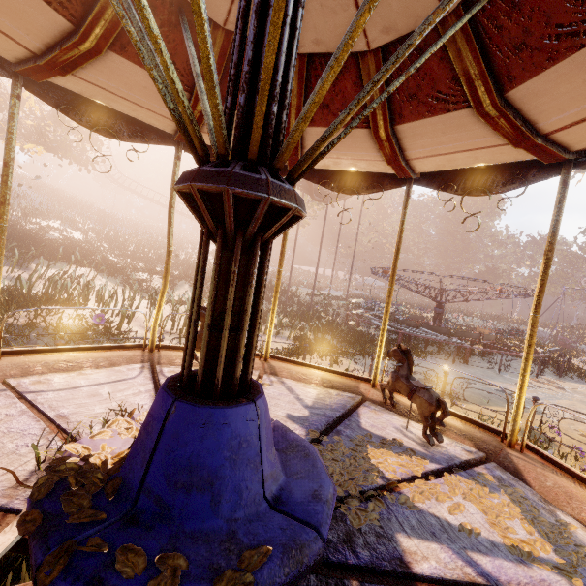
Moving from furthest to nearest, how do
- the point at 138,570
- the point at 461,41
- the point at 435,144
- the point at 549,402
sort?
the point at 549,402
the point at 435,144
the point at 461,41
the point at 138,570

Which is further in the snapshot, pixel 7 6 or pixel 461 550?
pixel 7 6

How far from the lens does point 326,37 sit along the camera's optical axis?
2.83 metres

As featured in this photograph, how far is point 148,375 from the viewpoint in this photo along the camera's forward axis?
4331 millimetres

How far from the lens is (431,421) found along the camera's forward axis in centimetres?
369

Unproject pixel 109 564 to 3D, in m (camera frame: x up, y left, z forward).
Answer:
(-1.04, 0.71, 1.22)

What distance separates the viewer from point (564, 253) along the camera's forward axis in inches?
2355

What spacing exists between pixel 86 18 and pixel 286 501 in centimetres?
392

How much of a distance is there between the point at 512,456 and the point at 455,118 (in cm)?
371

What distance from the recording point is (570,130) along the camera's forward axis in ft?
9.25

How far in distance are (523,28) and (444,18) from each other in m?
0.58

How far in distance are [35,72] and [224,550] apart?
4.68 m

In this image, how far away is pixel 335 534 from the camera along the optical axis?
86.1 inches

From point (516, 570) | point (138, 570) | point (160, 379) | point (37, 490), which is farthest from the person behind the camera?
point (160, 379)

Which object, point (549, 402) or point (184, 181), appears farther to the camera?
point (549, 402)

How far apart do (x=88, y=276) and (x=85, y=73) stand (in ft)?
56.6

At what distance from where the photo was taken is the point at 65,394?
11.6 feet

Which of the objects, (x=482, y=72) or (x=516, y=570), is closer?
(x=516, y=570)

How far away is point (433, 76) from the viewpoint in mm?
2779

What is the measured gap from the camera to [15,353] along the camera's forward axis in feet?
13.7

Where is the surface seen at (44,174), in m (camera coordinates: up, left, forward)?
(21.75, 45.67, 57.47)

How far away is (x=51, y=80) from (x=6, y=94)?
26.7 meters

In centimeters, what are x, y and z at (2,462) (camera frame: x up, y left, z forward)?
(-128, 220, 240)
